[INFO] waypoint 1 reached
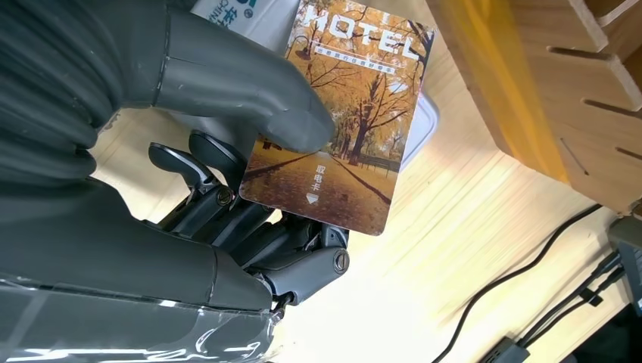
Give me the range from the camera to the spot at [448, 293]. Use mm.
Roughly 325 mm from the viewpoint.
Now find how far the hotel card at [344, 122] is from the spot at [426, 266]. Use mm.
Straight line: 209 mm.
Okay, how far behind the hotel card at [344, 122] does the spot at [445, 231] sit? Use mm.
Roughly 151 mm.
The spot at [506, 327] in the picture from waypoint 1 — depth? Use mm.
The spot at [506, 327] in the picture from waypoint 1 sits about 406 mm away.
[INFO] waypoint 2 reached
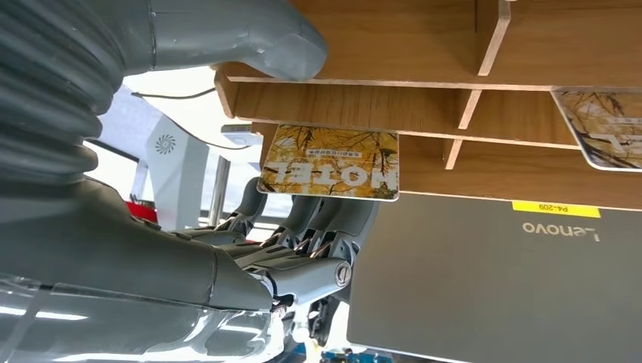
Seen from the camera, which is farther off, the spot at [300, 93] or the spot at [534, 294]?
Looks like the spot at [534, 294].
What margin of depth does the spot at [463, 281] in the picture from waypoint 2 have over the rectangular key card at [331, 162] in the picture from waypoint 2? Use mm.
The spot at [463, 281] in the picture from waypoint 2 sits 157 mm further back.
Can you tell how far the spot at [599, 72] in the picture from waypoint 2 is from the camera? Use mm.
119 mm, roughly.
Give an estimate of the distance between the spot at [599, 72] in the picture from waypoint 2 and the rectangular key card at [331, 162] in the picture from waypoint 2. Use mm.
Straight line: 106 mm.
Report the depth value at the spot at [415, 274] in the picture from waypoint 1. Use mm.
Depth: 293 mm.
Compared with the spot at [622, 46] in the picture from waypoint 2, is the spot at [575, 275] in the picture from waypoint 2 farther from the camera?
Yes.
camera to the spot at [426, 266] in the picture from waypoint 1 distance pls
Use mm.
Somewhere near 293 mm.
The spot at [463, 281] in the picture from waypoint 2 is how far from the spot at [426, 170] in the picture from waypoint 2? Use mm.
Somewhere around 172 mm.
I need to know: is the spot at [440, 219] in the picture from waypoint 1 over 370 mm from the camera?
No.
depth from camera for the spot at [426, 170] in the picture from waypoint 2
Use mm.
The camera is 174 mm from the spot at [426, 170] in the picture from waypoint 2.
